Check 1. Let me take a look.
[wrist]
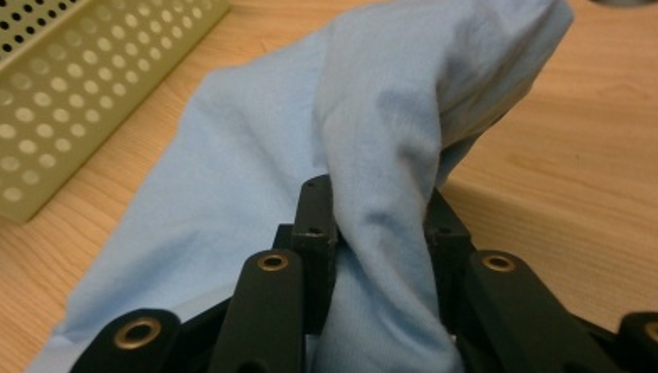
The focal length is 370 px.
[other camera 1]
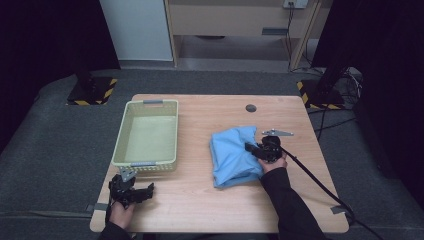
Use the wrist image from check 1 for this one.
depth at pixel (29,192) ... 10.1 inches
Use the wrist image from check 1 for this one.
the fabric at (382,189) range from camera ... 2.9 inches
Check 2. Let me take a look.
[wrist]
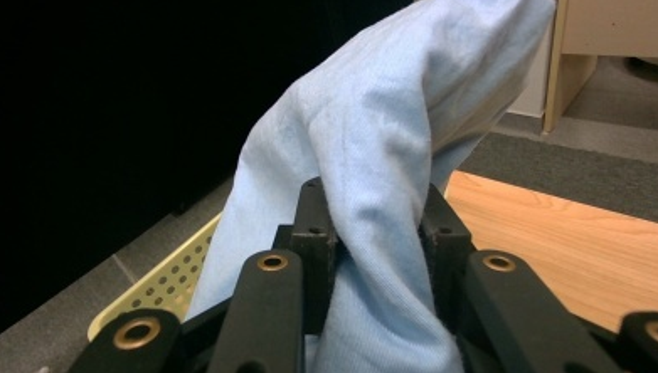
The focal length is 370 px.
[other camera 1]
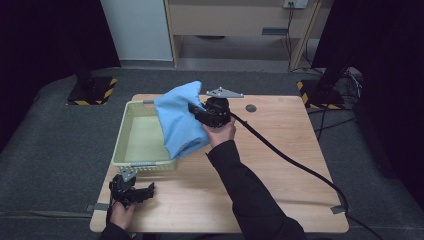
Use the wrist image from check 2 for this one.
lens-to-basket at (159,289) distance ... 14.3 inches
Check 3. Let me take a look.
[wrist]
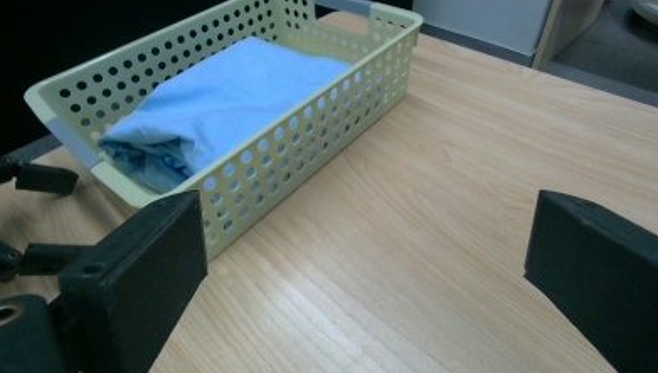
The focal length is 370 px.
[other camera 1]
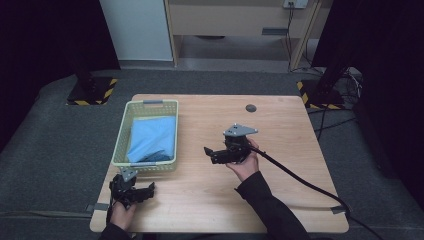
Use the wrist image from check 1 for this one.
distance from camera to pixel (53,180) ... 10.6 inches
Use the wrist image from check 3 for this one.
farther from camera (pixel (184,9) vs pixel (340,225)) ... Pixel (184,9)
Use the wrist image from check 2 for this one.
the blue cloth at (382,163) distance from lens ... 3.0 inches
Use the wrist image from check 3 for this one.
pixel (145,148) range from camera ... 12.7 inches
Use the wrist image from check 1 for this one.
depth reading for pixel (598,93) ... 7.4 inches
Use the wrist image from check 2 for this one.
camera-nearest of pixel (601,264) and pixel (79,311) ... Pixel (601,264)
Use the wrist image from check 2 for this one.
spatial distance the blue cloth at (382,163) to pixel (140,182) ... 57.5 inches
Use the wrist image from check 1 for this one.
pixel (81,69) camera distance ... 10.4 inches
